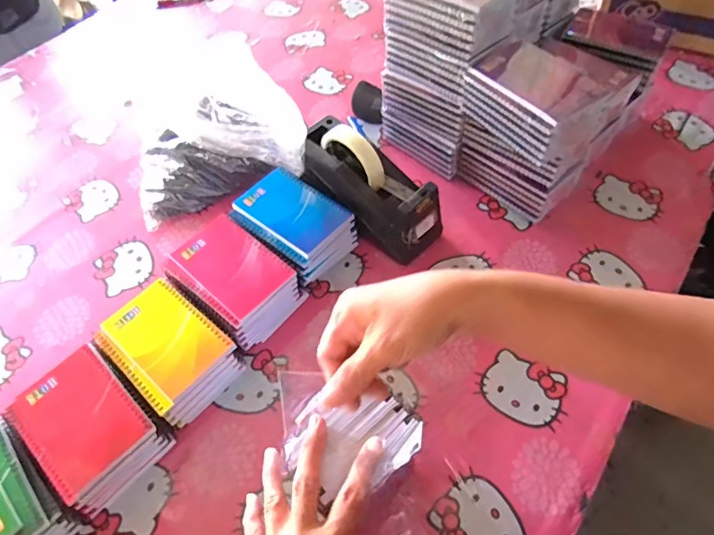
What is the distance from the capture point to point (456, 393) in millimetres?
496

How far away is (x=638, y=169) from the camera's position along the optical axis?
653 mm

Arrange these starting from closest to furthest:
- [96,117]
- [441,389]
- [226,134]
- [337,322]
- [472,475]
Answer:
[337,322] < [472,475] < [441,389] < [226,134] < [96,117]

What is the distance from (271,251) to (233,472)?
0.237 meters

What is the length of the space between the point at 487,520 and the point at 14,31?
1769mm

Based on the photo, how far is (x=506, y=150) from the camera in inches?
22.84

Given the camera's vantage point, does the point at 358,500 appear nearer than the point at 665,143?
Yes

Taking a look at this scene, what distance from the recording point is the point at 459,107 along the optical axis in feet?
1.930

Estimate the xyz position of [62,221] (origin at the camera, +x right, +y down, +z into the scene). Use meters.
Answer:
(-0.419, -0.065, 0.675)

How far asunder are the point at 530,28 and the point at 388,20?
0.200 meters

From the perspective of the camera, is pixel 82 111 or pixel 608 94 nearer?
pixel 608 94

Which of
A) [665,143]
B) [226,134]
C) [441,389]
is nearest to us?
[441,389]

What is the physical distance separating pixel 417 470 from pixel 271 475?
160 millimetres

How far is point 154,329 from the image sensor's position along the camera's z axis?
505 millimetres

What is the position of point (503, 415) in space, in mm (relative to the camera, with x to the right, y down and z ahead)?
(149, 151, 483)

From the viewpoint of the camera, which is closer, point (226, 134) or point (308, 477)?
point (308, 477)

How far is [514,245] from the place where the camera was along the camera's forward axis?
0.598m

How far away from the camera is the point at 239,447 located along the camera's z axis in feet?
1.586

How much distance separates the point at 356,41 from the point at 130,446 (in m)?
0.773

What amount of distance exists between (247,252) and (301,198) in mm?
99

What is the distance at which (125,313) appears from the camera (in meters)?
0.513

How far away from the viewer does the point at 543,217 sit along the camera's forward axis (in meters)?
0.609

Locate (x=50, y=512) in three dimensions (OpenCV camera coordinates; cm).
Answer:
(-27.1, 21.7, 41.9)
